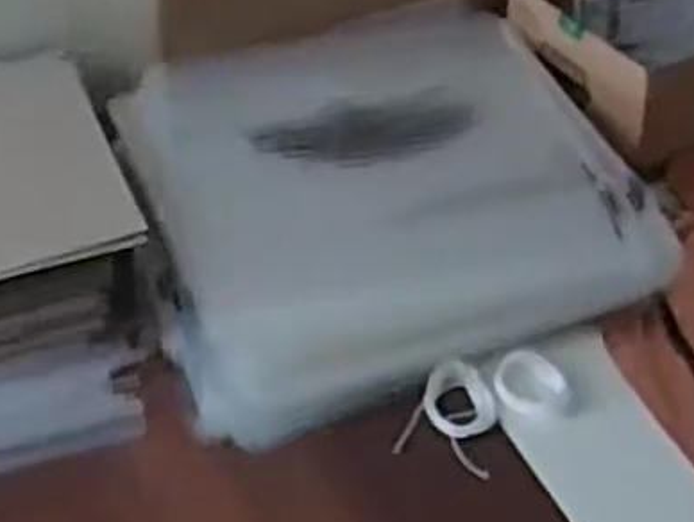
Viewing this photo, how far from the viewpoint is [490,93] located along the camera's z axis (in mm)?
620

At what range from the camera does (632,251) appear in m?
0.54

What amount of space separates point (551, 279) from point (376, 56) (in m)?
0.18

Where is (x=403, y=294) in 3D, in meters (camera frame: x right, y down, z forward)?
(0.026, 0.015, 0.541)

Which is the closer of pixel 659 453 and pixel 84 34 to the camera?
pixel 659 453

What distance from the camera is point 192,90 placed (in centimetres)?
62.2

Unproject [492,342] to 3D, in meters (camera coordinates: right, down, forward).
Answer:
(0.064, 0.036, 0.528)

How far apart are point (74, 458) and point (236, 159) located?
167mm

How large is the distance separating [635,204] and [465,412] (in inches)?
5.23

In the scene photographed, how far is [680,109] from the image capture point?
0.63 meters

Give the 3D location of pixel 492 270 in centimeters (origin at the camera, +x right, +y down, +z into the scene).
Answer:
(6.7, 0.4, 54.5)

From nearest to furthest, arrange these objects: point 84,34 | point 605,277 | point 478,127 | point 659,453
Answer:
point 659,453
point 605,277
point 478,127
point 84,34

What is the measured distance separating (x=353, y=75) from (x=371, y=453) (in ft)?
0.74

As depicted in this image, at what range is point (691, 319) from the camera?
54.3 centimetres

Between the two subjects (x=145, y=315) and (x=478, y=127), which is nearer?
(x=145, y=315)

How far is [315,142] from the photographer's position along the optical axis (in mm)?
594

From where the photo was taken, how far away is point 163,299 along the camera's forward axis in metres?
0.55

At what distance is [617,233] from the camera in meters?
0.55

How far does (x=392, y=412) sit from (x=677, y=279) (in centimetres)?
15.1

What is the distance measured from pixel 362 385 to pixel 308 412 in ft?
0.09

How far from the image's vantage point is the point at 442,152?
0.59m

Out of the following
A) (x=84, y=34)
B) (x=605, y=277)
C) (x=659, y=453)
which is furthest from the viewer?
(x=84, y=34)

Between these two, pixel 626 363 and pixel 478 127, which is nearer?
pixel 626 363
